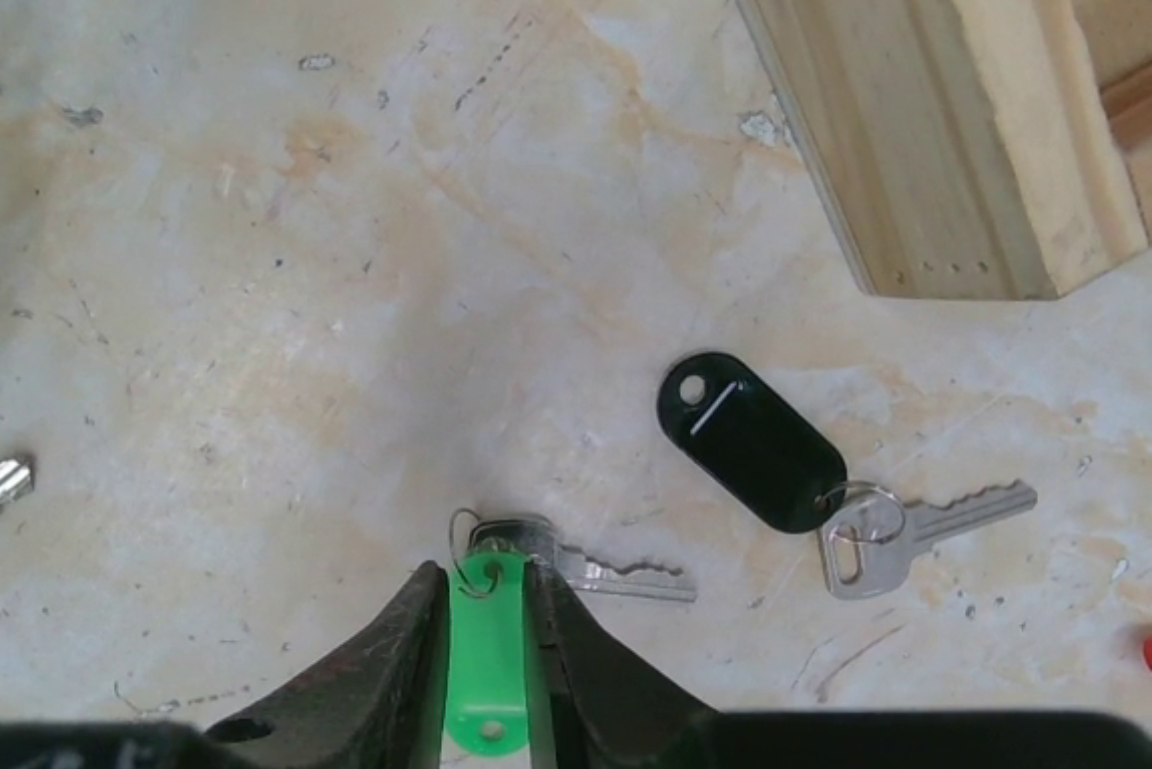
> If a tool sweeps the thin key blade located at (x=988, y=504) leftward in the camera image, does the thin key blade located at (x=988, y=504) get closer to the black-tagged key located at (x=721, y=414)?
yes
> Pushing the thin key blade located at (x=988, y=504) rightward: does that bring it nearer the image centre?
no
